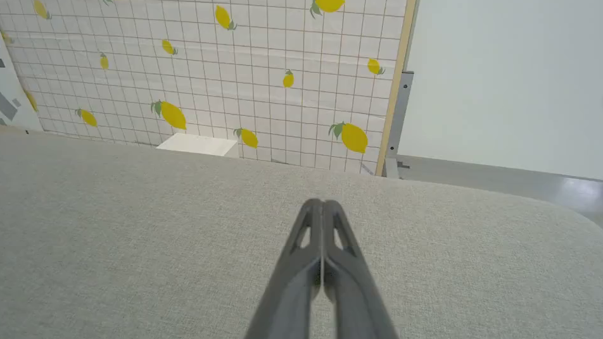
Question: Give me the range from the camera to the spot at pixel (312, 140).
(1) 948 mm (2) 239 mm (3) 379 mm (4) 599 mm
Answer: 1

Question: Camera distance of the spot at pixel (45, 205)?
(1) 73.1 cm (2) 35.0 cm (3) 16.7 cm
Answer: 2

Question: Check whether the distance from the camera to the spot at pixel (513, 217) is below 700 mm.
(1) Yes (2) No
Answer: 1

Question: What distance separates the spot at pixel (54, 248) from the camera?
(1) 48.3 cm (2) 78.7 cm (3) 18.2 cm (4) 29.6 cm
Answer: 4

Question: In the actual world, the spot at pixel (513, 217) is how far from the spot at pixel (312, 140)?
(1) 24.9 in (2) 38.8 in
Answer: 1

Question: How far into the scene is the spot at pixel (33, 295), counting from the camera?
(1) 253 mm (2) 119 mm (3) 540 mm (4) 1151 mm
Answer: 1

